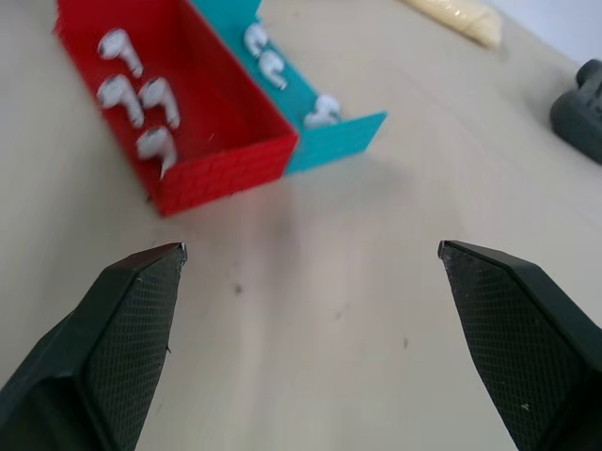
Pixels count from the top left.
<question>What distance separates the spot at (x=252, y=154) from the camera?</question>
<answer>About 0.21 m</answer>
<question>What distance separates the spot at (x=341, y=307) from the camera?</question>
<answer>About 0.21 m</answer>
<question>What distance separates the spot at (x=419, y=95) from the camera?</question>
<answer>About 0.38 m</answer>
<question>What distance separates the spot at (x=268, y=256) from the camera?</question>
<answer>About 0.22 m</answer>
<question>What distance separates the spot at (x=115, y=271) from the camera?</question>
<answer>About 0.07 m</answer>
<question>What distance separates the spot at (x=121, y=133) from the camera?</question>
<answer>About 0.23 m</answer>
